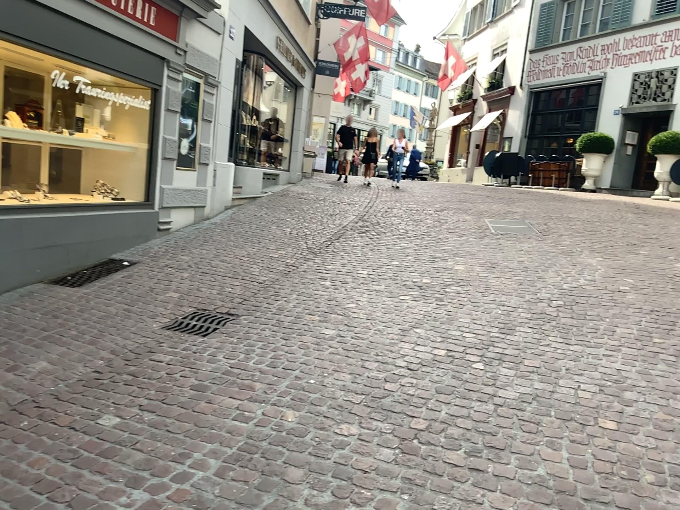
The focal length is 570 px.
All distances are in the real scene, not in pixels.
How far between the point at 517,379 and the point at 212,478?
73.4 inches

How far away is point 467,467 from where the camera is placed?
93.6 inches

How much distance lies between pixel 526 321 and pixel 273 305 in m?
2.02

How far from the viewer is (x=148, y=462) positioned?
235 centimetres

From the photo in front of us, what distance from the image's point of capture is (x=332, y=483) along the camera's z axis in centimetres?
222

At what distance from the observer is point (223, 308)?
15.1ft

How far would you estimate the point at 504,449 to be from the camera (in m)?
2.53

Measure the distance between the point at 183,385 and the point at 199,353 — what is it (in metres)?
0.48

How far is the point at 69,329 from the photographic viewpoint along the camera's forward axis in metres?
3.81

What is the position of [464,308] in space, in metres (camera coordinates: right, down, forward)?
(1.09, 0.44, 4.75)

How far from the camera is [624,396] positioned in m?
3.11

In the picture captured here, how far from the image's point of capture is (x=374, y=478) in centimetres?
227

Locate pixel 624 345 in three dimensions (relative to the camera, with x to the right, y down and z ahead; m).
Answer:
(2.01, 0.62, 3.93)

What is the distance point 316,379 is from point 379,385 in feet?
1.18

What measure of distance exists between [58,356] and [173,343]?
0.68 m

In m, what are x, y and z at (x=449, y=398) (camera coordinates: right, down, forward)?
(0.61, 0.76, 3.02)

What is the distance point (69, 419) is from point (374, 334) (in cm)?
202

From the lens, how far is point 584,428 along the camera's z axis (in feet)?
9.00
